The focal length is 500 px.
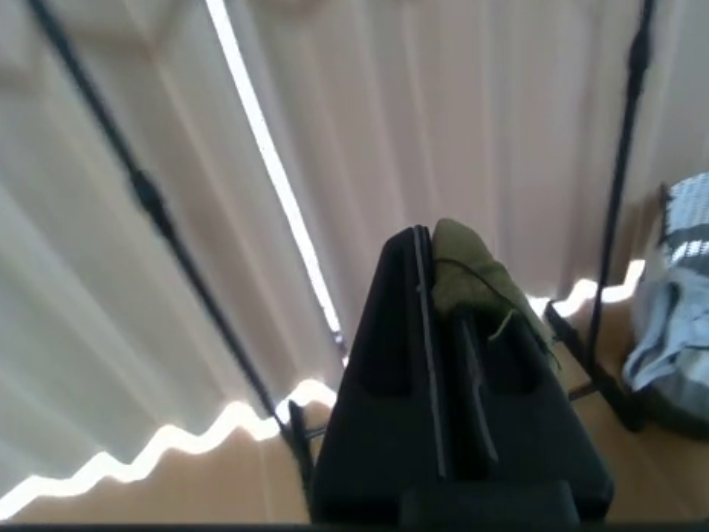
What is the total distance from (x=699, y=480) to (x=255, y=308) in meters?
1.000

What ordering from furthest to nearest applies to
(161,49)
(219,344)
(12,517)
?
(12,517)
(219,344)
(161,49)

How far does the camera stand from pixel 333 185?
957 millimetres

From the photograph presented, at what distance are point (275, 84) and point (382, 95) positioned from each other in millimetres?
173

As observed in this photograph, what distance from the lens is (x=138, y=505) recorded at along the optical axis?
4.109 feet

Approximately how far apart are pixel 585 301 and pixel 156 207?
1.155 m

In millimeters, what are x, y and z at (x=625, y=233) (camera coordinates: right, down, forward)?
(683, -85, 1225)

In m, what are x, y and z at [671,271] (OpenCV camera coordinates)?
(0.526, 0.008, 0.799)

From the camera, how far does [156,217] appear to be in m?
0.667

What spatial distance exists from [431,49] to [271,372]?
818 mm

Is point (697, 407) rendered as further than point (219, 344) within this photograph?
No

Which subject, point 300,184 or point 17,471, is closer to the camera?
point 300,184

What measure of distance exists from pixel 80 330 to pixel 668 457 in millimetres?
1255

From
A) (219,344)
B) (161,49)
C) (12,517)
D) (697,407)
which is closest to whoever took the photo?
(161,49)

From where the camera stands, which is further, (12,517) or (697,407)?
(12,517)

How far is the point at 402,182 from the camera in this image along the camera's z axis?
95.6 centimetres

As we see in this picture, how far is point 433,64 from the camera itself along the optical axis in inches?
33.55

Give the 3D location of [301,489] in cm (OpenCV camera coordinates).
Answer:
(-12.0, 51.5, 117.7)

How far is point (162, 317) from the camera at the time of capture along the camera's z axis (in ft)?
3.493

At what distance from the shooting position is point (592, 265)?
4.220ft

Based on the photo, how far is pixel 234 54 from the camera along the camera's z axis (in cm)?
72.7

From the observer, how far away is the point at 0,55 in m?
0.697

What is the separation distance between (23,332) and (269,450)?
1.945ft
